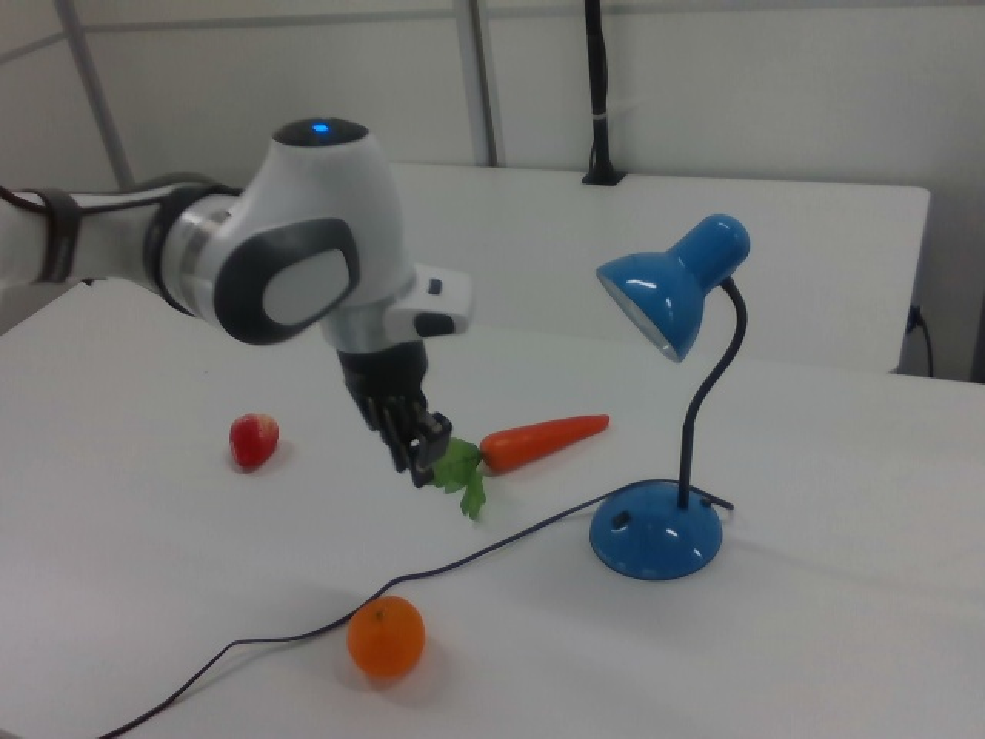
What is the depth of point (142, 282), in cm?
70.3
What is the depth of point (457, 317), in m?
0.74
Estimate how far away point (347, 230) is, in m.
0.68
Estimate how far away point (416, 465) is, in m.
0.87
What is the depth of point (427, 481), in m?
0.88
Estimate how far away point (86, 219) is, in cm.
65.1
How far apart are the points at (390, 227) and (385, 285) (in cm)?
4.7
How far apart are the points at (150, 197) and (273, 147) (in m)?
0.11
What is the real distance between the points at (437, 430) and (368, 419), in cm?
11.0
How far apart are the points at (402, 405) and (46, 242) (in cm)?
30.6
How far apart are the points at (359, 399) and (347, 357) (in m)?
0.11
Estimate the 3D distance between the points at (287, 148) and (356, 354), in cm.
18.9
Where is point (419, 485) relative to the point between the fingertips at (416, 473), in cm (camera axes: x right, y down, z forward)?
0.4, 1.0, -1.9
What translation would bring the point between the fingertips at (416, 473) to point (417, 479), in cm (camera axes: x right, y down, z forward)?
0.3, 0.3, -2.4
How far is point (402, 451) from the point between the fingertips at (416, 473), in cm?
2.6
